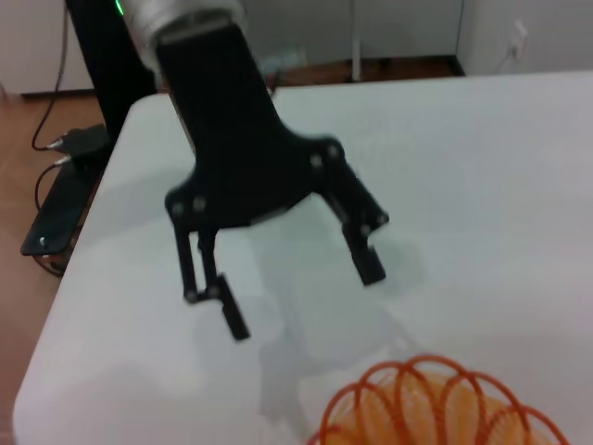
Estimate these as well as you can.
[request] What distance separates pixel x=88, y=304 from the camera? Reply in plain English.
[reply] It's roughly 40.5cm from the lens.
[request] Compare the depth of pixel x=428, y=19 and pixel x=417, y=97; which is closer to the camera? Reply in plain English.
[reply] Should be pixel x=417, y=97.
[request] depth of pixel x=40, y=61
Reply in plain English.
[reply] Pixel x=40, y=61 sits about 203.2cm away.
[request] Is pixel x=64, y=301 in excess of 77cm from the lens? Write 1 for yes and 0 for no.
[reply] 0
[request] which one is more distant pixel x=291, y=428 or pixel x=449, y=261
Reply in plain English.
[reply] Pixel x=449, y=261 lies farther out.
